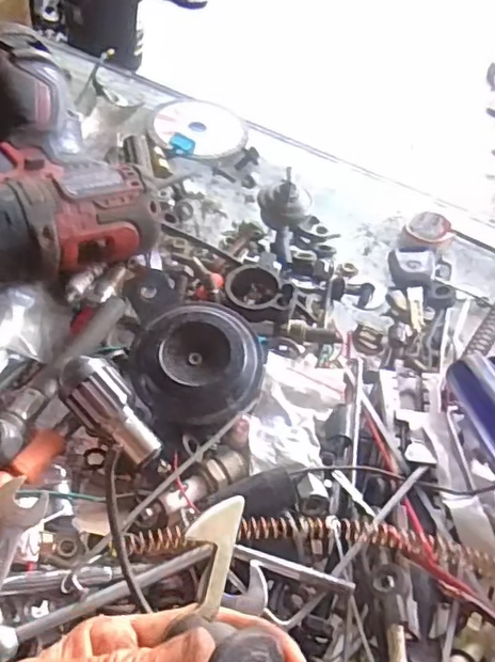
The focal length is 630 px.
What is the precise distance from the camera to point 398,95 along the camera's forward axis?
252.2 cm

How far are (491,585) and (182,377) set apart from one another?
176 mm

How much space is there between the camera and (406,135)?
238.5cm

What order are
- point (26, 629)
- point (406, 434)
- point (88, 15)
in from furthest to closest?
point (88, 15) → point (406, 434) → point (26, 629)

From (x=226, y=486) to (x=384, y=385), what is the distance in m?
0.111

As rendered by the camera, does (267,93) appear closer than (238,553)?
No

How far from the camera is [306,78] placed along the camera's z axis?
2461 mm

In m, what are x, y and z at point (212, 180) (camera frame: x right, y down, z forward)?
(-0.026, -0.106, 0.459)

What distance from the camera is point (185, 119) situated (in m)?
0.499

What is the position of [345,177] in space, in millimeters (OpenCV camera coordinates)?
(71, -113, 489)

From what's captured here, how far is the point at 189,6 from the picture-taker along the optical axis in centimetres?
265.7

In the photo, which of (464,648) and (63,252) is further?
(63,252)

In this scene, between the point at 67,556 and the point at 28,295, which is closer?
the point at 67,556

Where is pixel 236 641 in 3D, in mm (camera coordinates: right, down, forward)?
(-3, 87, 168)

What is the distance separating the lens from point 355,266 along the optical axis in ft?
1.402

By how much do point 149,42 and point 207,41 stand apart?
0.803 feet

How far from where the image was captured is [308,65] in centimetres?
251.4

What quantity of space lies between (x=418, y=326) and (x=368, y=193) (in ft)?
0.441

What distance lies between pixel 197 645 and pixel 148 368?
17.2 centimetres

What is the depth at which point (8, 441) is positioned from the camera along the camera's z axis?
287mm

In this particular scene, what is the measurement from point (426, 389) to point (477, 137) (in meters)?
2.281

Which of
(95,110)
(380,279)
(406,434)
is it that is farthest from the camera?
(95,110)

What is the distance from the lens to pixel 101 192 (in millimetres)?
340
